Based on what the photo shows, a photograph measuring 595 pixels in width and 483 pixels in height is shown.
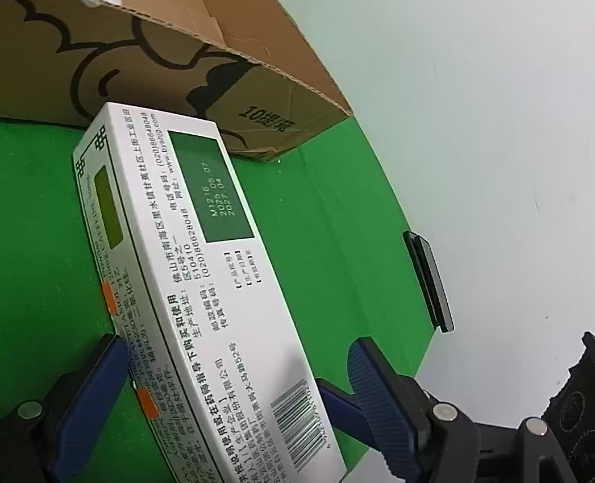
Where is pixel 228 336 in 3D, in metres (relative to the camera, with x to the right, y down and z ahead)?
(-0.023, 0.032, 0.113)

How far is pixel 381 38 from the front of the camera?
25.21 inches

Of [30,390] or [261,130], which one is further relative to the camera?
[261,130]

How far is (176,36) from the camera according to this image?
0.349ft

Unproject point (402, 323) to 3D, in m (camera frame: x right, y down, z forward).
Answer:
(0.123, 0.093, 0.385)

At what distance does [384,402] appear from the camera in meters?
0.086

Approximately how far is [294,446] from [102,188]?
0.120m

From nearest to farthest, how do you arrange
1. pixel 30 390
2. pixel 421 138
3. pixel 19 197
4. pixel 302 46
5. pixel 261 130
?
1. pixel 30 390
2. pixel 19 197
3. pixel 261 130
4. pixel 302 46
5. pixel 421 138

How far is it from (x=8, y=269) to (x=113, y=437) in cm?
6.9

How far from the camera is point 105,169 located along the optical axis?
0.109 m

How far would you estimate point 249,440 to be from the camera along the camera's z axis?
102mm

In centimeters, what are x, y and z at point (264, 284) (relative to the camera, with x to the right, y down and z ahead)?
(-1.3, 1.7, 13.8)

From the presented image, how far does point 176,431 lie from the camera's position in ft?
0.327

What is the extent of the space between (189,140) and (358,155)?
0.440m

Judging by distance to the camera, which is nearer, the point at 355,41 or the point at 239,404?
the point at 239,404

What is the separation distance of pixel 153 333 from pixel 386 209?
47.0 cm

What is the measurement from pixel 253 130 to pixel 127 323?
0.140m

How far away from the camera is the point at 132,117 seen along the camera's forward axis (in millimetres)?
115

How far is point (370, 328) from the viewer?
30.4 centimetres

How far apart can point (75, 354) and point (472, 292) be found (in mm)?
636

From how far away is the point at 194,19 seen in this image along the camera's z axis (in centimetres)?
26.5

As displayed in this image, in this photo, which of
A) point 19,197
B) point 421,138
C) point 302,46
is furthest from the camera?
point 421,138
